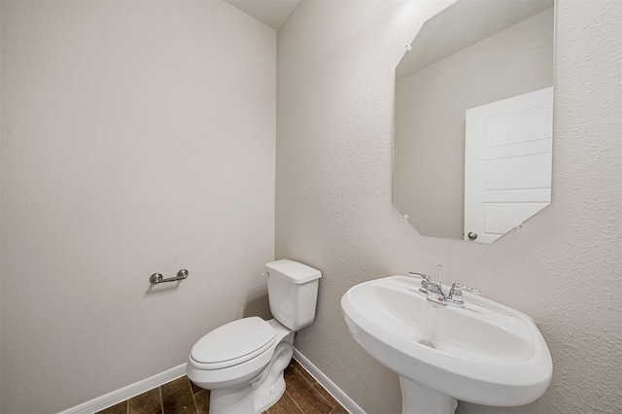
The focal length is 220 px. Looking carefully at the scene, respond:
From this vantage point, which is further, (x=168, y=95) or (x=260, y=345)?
(x=168, y=95)

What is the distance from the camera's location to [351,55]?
1.17 metres

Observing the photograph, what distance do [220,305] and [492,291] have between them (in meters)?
1.55

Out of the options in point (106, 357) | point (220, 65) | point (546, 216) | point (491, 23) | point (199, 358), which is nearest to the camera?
point (546, 216)

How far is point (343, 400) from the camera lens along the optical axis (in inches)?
47.3

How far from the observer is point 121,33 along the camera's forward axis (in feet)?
3.93

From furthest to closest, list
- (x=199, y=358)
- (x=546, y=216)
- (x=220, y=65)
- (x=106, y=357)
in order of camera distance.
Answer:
(x=220, y=65)
(x=106, y=357)
(x=199, y=358)
(x=546, y=216)

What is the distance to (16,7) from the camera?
0.98 meters

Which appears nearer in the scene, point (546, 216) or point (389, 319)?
point (546, 216)

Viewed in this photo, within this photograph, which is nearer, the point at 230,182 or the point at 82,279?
the point at 82,279

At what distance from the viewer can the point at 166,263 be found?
4.42 ft

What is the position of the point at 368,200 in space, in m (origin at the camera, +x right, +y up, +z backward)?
(0.29, 0.03, -1.09)

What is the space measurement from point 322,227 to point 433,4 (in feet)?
3.73

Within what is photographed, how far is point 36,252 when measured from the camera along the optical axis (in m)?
1.04

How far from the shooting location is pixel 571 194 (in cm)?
59

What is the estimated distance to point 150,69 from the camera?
128 centimetres

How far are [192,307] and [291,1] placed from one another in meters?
2.19

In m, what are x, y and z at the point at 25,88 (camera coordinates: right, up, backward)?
(-1.32, 0.55, -1.00)

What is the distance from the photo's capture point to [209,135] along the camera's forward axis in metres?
1.47

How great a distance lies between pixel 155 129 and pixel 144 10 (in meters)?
0.67

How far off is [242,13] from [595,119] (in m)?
2.01

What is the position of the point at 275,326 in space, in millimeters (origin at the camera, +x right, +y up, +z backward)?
(-228, -766, -1399)

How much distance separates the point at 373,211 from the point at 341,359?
860mm
